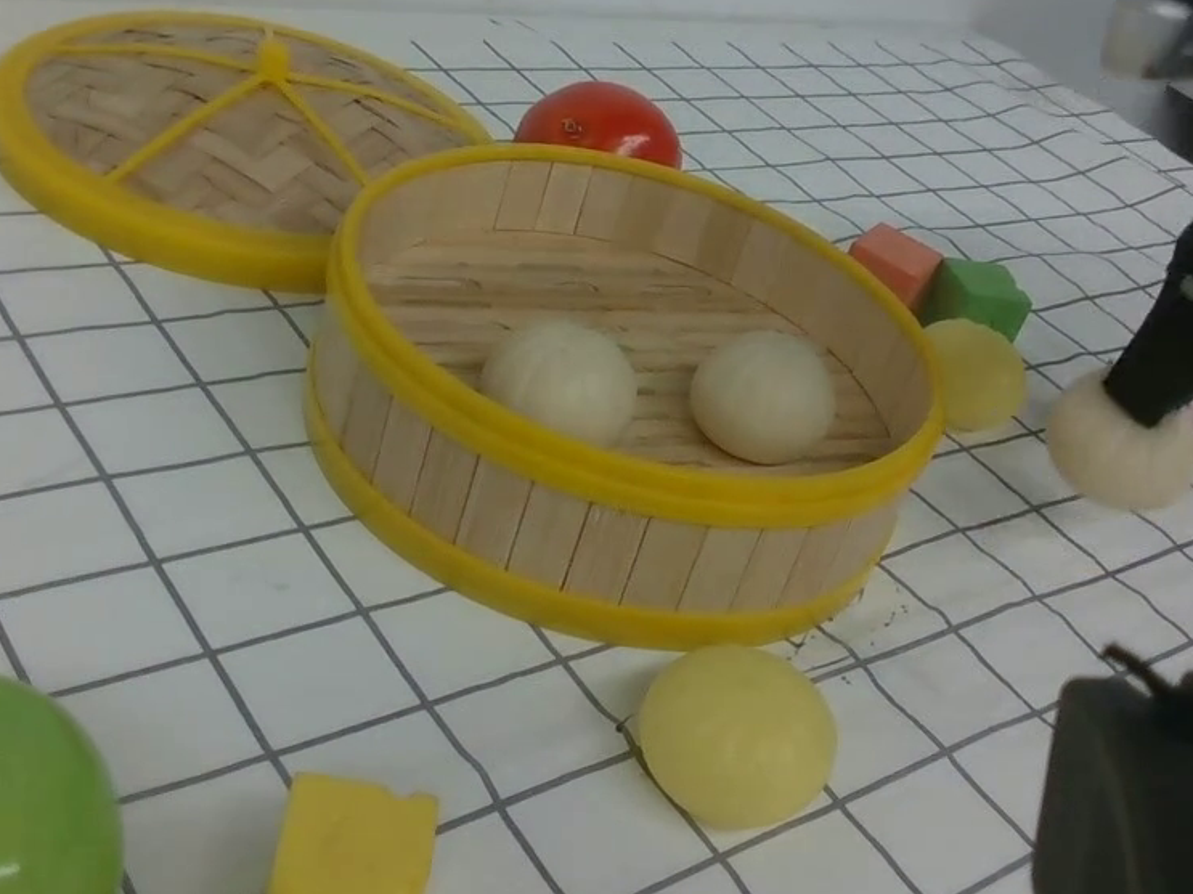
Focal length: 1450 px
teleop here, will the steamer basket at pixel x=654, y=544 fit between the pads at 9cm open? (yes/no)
no
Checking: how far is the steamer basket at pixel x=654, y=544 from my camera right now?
The steamer basket at pixel x=654, y=544 is at a depth of 0.433m.
